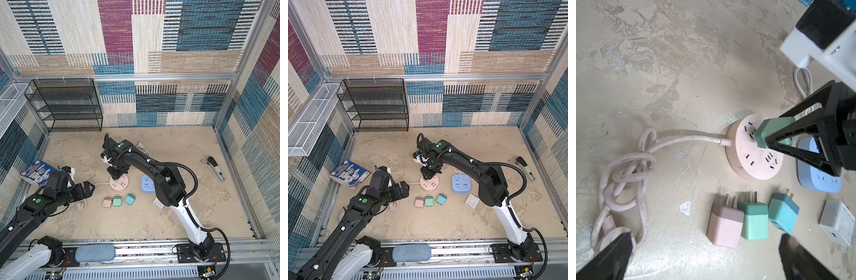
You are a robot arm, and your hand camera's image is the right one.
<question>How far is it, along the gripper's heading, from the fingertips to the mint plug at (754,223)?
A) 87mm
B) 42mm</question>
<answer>A) 87mm</answer>
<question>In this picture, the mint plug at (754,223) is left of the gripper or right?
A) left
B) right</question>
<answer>B) right</answer>
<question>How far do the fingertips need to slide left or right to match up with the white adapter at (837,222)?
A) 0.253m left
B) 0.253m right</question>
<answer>B) 0.253m right</answer>
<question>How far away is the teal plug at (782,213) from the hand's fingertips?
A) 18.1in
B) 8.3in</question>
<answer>B) 8.3in</answer>
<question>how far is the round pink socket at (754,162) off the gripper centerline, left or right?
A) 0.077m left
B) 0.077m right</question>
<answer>B) 0.077m right</answer>
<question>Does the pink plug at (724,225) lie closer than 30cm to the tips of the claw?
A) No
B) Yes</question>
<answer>B) Yes</answer>
